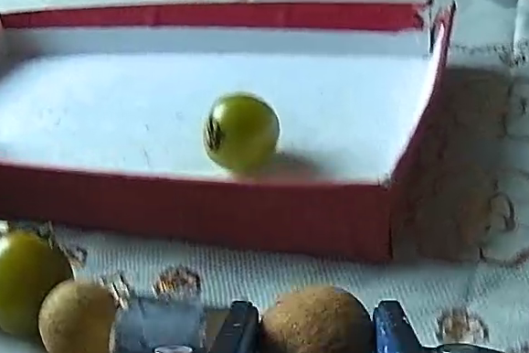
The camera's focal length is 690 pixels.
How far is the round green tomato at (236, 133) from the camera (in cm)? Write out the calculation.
Physical size ≈ 3.3 cm
Opposite edges: (204, 133), (279, 133)
Apparent size = 279 − 204 = 75 px
Distance = focal length × physical size ÷ apparent size = 690 × 3.3 ÷ 75 = 30.4 cm
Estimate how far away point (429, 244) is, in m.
0.26
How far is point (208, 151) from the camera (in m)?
0.30
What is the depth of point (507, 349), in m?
0.21
